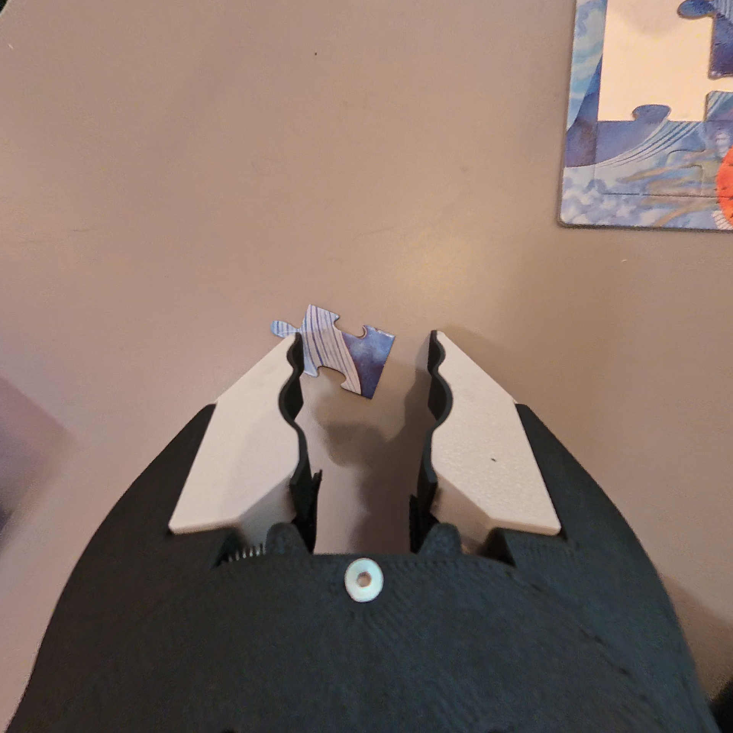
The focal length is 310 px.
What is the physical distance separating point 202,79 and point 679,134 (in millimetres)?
234

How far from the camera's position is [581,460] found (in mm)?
149

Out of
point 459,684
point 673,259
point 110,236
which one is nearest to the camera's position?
point 459,684

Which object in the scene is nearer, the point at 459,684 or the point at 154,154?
the point at 459,684

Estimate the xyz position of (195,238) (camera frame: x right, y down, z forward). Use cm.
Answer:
(-9.0, -6.7, 16.2)

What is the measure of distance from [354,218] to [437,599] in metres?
0.155

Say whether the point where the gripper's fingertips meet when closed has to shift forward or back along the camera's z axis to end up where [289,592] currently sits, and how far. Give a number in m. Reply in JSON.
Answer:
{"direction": "back", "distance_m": 0.104}

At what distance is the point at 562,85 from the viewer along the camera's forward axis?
0.146 m

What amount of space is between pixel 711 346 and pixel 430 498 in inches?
6.55

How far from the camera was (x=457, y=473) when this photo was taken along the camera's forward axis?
0.230 ft

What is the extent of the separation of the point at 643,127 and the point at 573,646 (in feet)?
0.678

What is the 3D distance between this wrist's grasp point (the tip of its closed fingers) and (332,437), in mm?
55

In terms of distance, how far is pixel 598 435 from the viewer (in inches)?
5.82

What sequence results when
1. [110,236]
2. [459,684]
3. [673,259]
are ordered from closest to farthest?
[459,684] → [673,259] → [110,236]

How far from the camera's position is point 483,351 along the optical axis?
0.152 m

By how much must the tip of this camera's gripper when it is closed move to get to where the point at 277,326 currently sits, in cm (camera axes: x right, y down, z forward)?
(-4.6, -0.5, 0.8)

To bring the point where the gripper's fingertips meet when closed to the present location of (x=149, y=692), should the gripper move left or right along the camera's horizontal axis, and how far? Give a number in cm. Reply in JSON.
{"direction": "left", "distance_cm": 2.7}

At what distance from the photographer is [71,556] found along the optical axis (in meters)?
0.170

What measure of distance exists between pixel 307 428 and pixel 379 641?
121 millimetres

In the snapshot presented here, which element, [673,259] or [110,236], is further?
[110,236]

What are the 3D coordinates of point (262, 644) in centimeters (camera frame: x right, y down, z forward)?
(-1.4, 3.8, 4.3)

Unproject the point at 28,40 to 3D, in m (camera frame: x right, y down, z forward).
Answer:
(-0.182, -0.176, 0.166)

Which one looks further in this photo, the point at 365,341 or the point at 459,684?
the point at 365,341

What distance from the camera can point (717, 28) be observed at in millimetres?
139

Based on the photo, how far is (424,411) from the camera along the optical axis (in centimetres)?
15.4

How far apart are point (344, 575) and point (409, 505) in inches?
4.51

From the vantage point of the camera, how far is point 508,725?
0.120 ft
